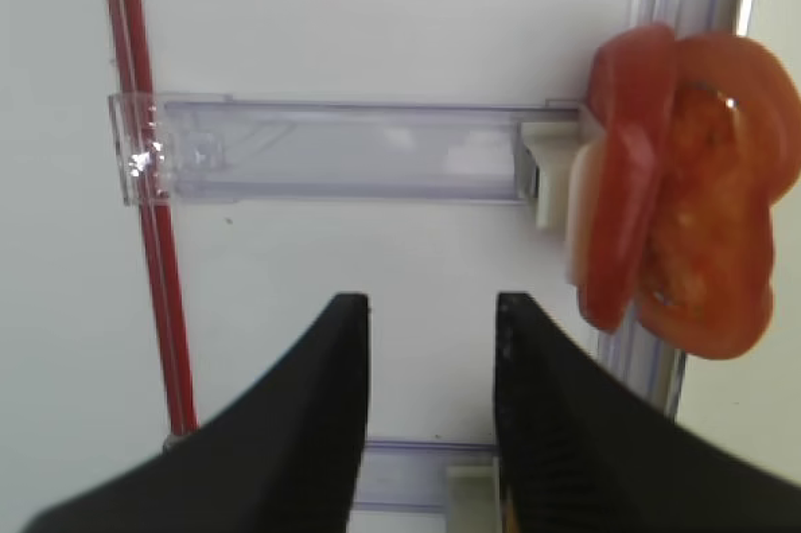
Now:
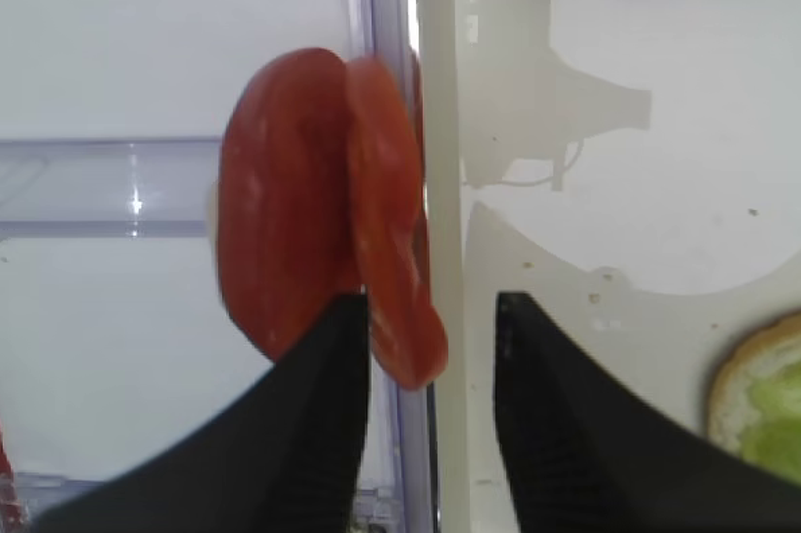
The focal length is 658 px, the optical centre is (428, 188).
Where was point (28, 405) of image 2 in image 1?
[232, 366]
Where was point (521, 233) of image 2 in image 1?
hidden
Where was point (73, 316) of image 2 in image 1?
[295, 278]
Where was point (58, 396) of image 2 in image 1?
[266, 356]
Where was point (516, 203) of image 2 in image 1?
hidden
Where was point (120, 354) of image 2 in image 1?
hidden
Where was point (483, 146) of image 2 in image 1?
hidden
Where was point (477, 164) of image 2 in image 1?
hidden
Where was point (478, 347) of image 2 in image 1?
hidden
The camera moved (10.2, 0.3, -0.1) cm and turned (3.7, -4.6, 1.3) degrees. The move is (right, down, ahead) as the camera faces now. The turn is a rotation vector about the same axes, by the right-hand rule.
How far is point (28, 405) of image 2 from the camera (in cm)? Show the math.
Same point in image 1: (232, 366)
Lens distortion: small
Without the rotation = (232, 366) rotated by (-3.7, 4.6, -1.3) degrees = (290, 412)
Parallax in x = 290 - 28 = 262 px
Pixels from centre = 290 - 428 = -138 px
Depth = (focal length * move right - pixels from centre * move ahead) / parallax = (658 * 10.2 - (-138) * (-0.1)) / 262 = (6711.6 - 13.8) / 262 = 6697.8 / 262 = 25.6 cm
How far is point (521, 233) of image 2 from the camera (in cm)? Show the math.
Same point in image 1: hidden, so can't triangulate
Estimated depth ~ 21.4 cm
